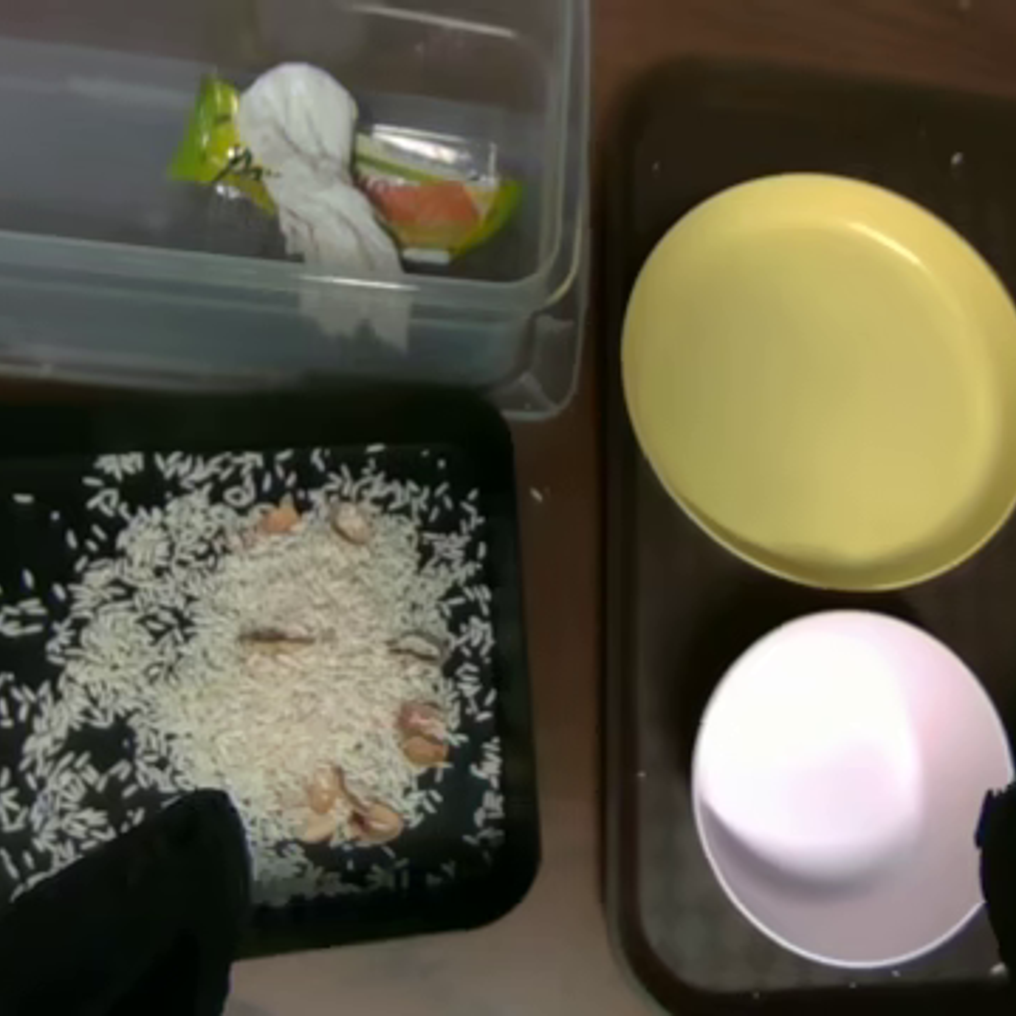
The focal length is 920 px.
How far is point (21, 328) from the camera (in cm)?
32.3
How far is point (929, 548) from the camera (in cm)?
38.1
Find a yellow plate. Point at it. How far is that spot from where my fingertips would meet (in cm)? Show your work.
Where the fingertips would meet: pixel (599, 834), depth ≈ 9.5 cm
Yellow plate: pixel (831, 357), depth ≈ 40.0 cm
Forward = object depth - fingertip depth = 40.0 - 9.5 = 30.5 cm
Right of the fingertips ≈ 9.8 cm
Down from the fingertips ≈ -10.0 cm
Distance = √(forward² + right² + down²) = √(30.5² + 9.8² + (-10.0)²) = 33.6 cm
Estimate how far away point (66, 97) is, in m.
0.364
